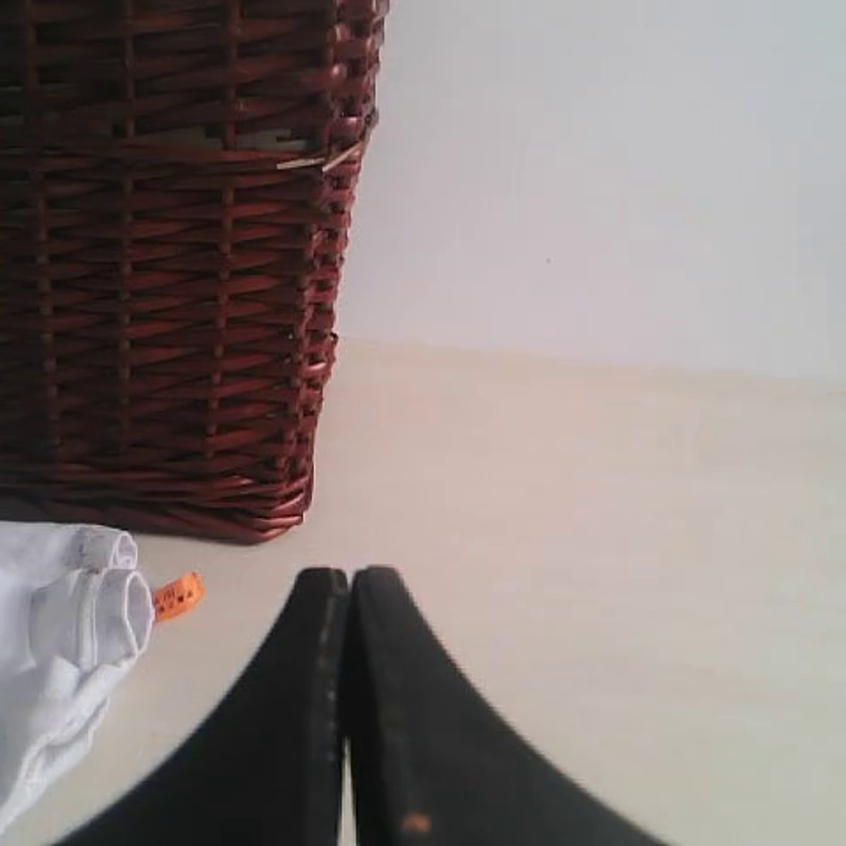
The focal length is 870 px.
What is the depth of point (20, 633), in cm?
37.2
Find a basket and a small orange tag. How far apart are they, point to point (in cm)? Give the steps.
Basket: pixel (67, 212), depth: about 36.7 cm
Small orange tag: pixel (177, 598), depth: about 39.8 cm
Difference in the image plane: about 17.5 cm
Depth difference = 39.8 - 36.7 = 3.1 cm
Distance = sqrt(difference in the image plane^2 + depth difference^2) = sqrt(17.5^2 + 3.1^2) = 17.8 cm
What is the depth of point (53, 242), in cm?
37.3
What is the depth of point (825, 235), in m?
0.617
